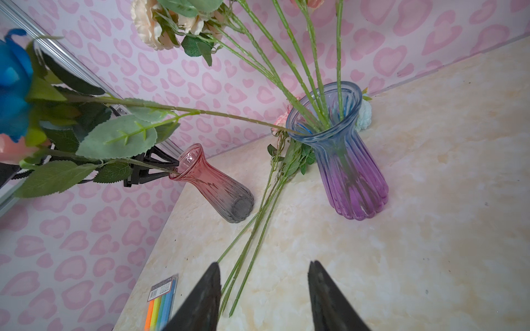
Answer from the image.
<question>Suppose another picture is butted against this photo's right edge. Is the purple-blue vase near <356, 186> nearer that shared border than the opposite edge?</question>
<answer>Yes.</answer>
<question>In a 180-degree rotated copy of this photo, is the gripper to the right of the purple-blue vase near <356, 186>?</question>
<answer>Yes.</answer>
